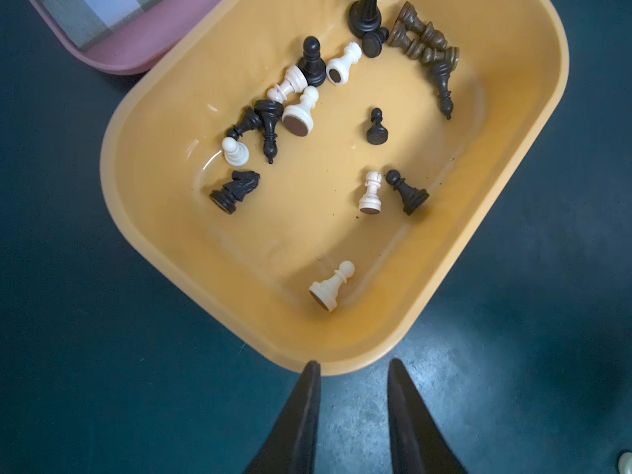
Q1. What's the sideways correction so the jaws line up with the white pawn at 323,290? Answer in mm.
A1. left by 19 millimeters

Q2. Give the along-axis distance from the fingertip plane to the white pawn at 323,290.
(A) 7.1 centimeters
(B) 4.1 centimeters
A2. (A) 7.1 centimeters

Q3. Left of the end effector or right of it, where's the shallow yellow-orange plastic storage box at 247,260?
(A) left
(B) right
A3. (A) left

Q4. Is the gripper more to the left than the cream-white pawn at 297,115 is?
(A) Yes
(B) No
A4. (B) No

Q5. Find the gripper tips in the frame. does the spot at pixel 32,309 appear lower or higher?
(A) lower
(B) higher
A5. (B) higher

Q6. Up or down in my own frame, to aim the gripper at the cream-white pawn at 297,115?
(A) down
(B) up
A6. (B) up

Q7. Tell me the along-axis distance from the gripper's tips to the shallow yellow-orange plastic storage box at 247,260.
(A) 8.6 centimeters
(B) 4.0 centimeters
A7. (A) 8.6 centimeters

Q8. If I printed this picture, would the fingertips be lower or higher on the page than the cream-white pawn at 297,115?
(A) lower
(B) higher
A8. (A) lower

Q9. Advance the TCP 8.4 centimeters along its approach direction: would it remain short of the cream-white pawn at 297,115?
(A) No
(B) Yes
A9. (B) Yes

